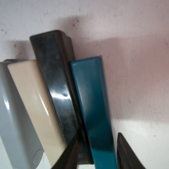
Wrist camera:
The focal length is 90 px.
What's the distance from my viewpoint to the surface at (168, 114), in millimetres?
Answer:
99 millimetres.
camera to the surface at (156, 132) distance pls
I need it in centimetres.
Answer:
10.9 centimetres.
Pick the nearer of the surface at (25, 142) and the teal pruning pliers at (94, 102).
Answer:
The teal pruning pliers at (94, 102).
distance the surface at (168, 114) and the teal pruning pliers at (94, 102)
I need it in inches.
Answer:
3.7 inches.
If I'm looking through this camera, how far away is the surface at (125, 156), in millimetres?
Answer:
64 millimetres.
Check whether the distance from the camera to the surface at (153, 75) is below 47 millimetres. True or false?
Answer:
False.
